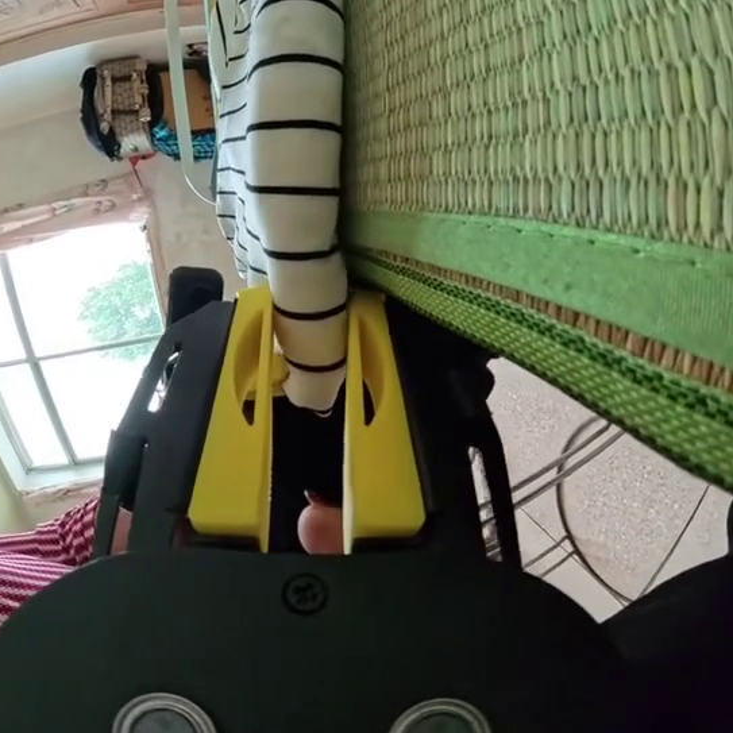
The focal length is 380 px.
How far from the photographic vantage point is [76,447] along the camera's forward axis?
262.0cm

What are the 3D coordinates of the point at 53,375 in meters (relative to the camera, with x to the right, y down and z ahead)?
(-2.419, 0.168, 2.287)

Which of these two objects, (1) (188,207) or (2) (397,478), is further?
(1) (188,207)

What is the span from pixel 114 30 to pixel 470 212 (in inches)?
74.63

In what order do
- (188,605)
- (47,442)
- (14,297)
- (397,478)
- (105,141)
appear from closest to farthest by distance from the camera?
(188,605), (397,478), (105,141), (14,297), (47,442)

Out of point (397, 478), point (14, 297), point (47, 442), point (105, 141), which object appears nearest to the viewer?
point (397, 478)

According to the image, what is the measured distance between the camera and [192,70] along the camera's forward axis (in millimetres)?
1350

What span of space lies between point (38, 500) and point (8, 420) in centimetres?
76.2

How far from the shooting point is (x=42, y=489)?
7.809 ft

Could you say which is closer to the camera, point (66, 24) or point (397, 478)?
point (397, 478)

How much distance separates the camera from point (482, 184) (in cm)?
6.8

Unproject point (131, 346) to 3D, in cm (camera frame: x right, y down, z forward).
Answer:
(-175.1, -10.7, 245.8)

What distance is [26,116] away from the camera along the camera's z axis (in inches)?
50.74

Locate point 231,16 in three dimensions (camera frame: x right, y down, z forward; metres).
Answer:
(-0.085, -0.244, 0.177)

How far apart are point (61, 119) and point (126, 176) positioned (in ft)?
1.97

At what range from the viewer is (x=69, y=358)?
228.9 cm

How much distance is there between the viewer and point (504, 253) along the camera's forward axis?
68 mm

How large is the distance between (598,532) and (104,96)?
2315mm

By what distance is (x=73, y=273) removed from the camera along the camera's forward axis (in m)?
2.03

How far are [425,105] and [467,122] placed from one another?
1.7cm

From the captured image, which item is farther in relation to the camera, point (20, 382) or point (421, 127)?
point (20, 382)

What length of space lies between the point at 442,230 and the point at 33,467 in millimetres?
3997

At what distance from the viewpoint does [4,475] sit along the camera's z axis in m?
2.21
